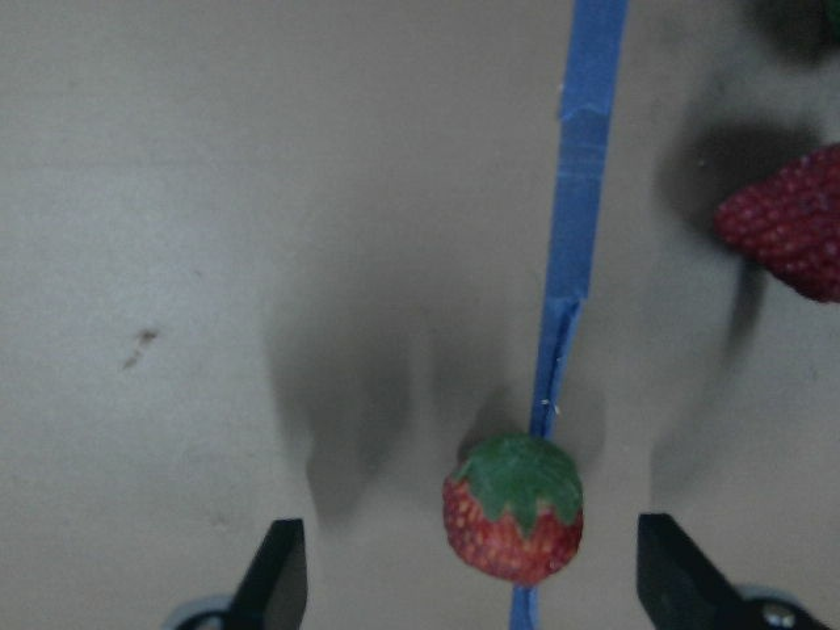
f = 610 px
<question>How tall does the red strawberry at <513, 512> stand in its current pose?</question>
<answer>28 mm.</answer>
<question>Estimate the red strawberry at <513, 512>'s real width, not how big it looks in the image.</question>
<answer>30 mm.</answer>
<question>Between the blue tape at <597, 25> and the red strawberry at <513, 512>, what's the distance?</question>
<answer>98 mm.</answer>
